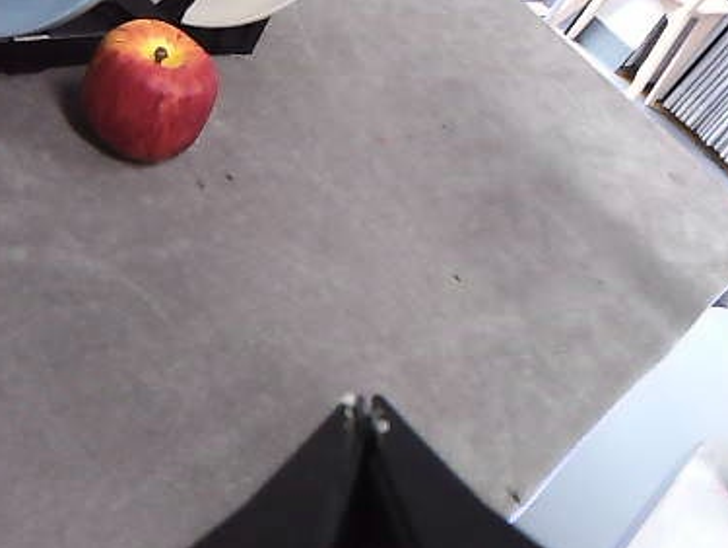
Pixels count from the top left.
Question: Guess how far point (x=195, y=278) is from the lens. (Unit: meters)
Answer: About 0.446 m

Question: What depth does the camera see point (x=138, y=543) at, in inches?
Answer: About 13.5 in

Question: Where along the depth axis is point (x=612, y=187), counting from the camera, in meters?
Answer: About 0.793 m

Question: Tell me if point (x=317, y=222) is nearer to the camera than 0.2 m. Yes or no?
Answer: No

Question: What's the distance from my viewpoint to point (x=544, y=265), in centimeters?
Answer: About 64.4 cm

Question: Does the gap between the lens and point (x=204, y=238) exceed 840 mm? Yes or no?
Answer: No

